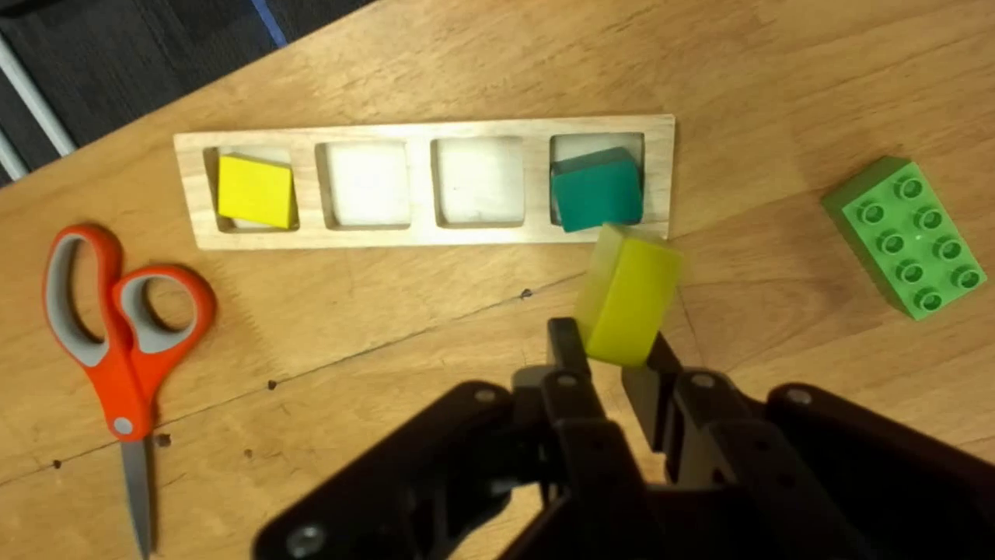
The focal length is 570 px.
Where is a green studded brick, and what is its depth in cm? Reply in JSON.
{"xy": [909, 237], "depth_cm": 23.2}
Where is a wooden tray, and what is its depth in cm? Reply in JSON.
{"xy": [420, 187], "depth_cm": 24.9}
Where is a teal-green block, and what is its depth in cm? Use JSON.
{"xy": [597, 190], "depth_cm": 21.9}
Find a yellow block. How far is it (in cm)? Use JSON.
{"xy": [634, 300], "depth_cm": 14.9}
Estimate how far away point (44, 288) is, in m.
0.279
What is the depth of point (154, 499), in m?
0.332
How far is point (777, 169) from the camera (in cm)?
24.7
